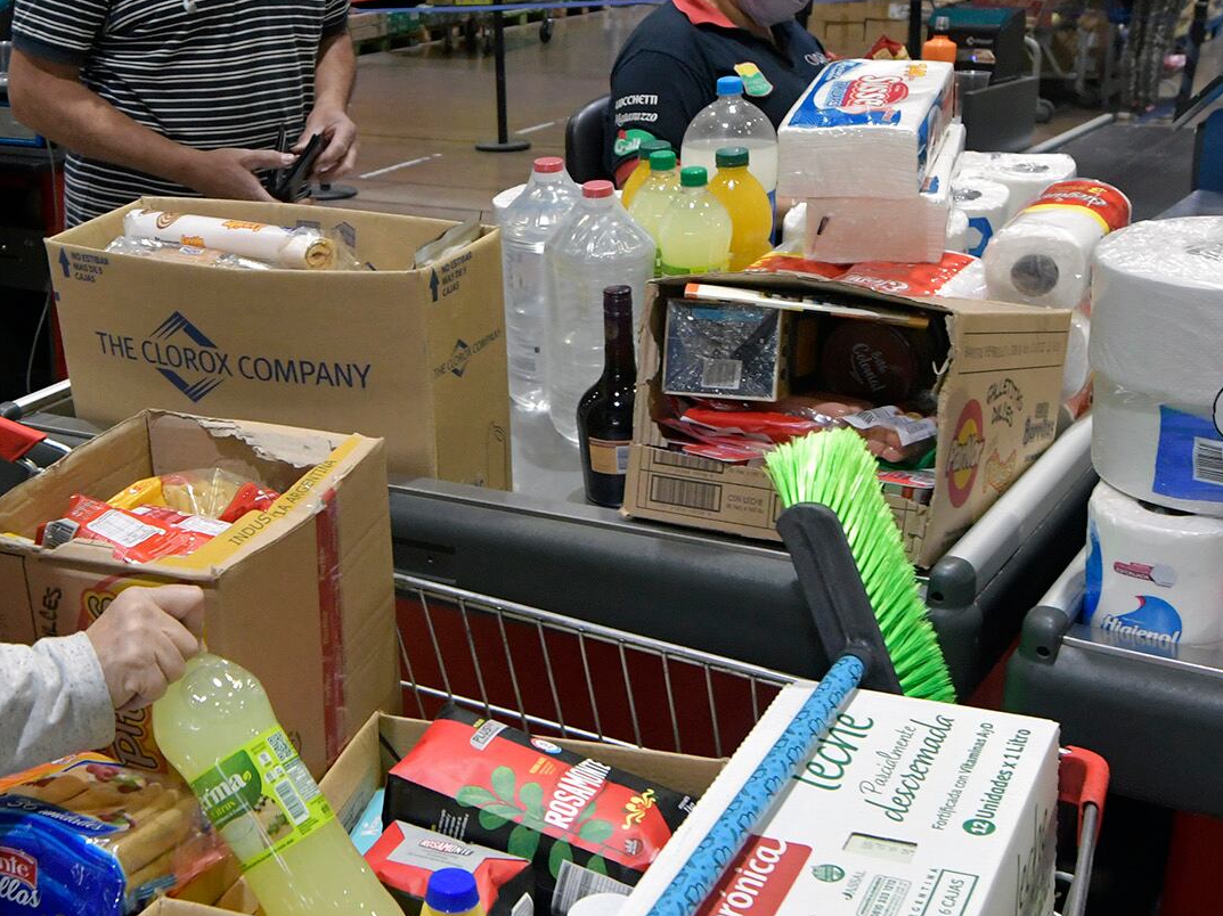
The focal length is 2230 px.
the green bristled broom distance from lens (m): 2.1
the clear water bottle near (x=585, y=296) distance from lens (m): 2.7
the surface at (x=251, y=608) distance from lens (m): 2.1
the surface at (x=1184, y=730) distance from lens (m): 2.0
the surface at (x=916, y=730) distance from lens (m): 1.9
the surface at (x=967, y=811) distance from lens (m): 1.8
